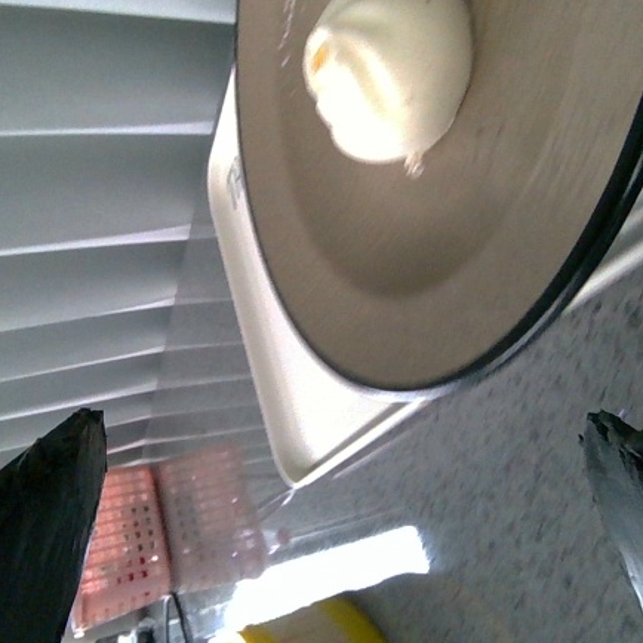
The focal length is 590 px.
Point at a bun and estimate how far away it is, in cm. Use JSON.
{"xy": [388, 57], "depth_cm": 15.7}
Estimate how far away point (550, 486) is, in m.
0.19
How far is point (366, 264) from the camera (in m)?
0.21
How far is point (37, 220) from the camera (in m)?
0.56
